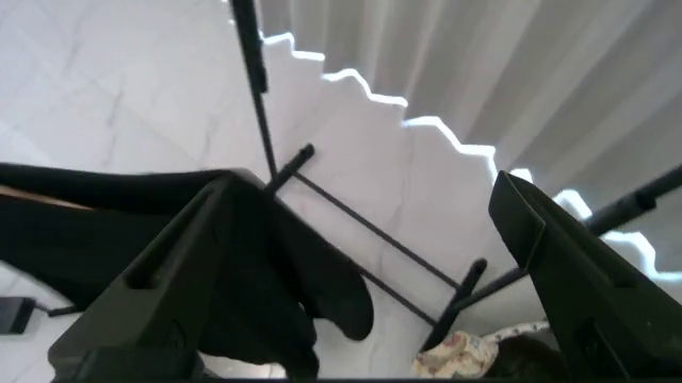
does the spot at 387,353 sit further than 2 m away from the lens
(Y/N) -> N.
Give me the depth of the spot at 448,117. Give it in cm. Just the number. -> 138.2
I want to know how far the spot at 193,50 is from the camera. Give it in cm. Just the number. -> 150.8
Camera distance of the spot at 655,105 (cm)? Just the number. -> 89.2
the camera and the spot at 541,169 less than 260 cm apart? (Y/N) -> Y.
